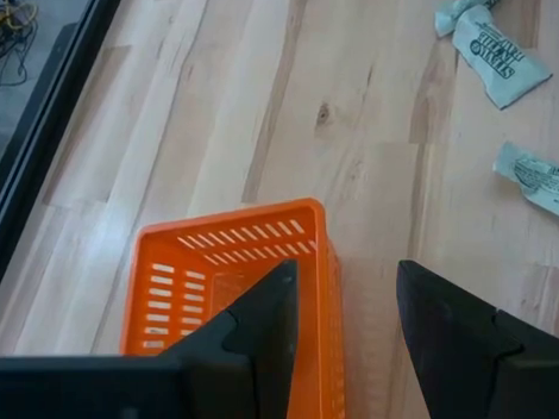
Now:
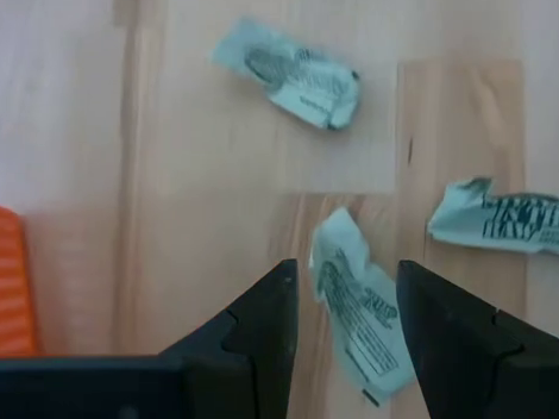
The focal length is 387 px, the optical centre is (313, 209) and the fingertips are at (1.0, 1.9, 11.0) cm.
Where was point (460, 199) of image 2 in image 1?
out of view
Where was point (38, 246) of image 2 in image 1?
[347, 283]
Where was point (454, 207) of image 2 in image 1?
out of view
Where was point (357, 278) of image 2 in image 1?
out of view
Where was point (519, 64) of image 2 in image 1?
out of view
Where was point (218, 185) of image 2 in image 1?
[481, 253]
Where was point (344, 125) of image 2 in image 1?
out of view
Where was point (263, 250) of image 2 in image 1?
[517, 303]
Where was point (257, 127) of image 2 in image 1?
[513, 217]
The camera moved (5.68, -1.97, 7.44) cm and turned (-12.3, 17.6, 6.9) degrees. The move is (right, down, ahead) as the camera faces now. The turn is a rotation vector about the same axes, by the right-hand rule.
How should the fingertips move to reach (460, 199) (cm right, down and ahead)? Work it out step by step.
Same point in image 1: out of view, so can't triangulate
Estimated depth ~ 12.1 cm
Right of the camera = (x - centre x) * depth / focal length = (460 - 313) * 12.1 / 387 = 4.6 cm
Down from the camera = (y - centre y) * depth / focal length = (199 - 209) * 12.1 / 387 = -0.3 cm
Offset = (right, down, depth) - fingertips = (4.6, -0.3, 12.1) - (1.0, 1.9, 11.0) = (3.6, -2.2, 1.1) cm
Between the fingers? no
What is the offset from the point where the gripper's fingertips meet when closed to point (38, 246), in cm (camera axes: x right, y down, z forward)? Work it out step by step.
Same point in image 1: (347, 283)
Lens distortion: small
Corrected for the turn = (347, 283) rotated by (12.3, -17.6, -6.9) degrees = (231, 202)
Shift in x = 231 - 38 = 193 px
Pixels from centre = 231 - 313 = -82 px
Depth = (focal length * move right - pixels from centre * move ahead) / shift = (387 * 5.68 - (-82) * 7.44) / 193 = (2198.16 - (-610.08)) / 193 = 2808.24 / 193 = 14.6 cm
Right of the camera = (x - centre x) * depth / focal length = (38 - 313) * 14.6 / 387 = -10.4 cm
Down from the camera = (y - centre y) * depth / focal length = (246 - 209) * 14.6 / 387 = 1.4 cm
Offset = (right, down, depth) - fingertips = (-10.4, 1.4, 14.6) - (1.0, 1.9, 11.0) = (-11.4, -0.5, 3.6) cm
Between the fingers? no
